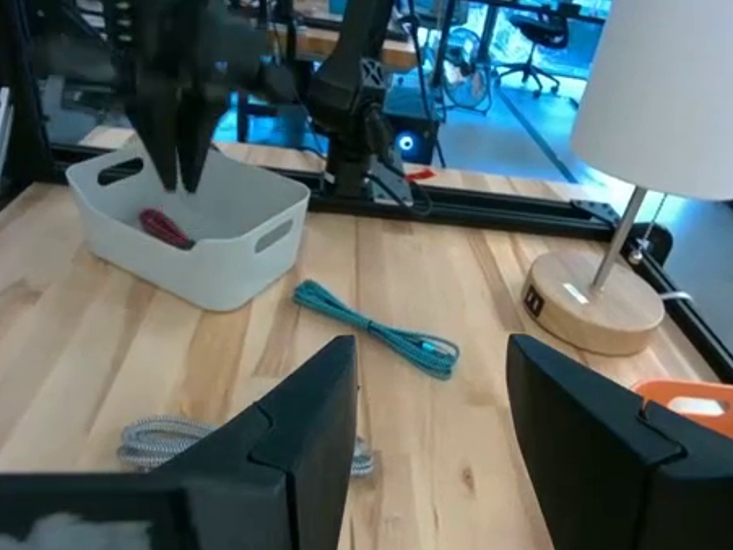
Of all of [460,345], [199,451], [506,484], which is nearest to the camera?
[199,451]

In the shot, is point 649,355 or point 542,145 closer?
point 649,355

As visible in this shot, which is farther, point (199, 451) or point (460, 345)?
point (460, 345)

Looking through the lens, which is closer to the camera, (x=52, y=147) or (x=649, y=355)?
(x=649, y=355)

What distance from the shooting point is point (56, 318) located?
1.466 feet

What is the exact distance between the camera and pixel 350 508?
0.34m

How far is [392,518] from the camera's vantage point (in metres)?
0.34

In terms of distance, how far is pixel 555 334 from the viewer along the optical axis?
1.681ft

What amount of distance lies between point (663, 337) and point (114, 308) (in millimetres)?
532

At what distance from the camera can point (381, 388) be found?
42.9 centimetres

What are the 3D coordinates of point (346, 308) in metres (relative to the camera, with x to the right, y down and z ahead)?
(-0.017, 0.030, 0.485)

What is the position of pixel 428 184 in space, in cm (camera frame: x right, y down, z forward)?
(8.7, -12.6, 73.6)

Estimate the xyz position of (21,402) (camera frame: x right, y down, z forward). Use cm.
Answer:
(-23.6, 8.8, 37.4)

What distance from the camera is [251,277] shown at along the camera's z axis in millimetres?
481

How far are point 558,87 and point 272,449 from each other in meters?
5.19

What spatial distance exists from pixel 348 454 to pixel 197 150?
0.36 m

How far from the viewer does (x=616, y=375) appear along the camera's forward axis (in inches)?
18.77

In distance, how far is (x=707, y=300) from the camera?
2283 mm

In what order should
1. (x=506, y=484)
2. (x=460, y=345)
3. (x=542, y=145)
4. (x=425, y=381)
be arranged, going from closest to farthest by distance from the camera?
(x=506, y=484) → (x=425, y=381) → (x=460, y=345) → (x=542, y=145)

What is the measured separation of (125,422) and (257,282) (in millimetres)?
168

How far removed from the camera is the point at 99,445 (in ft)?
1.16

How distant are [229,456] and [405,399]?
37.2 centimetres

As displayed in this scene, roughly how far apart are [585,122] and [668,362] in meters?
0.25
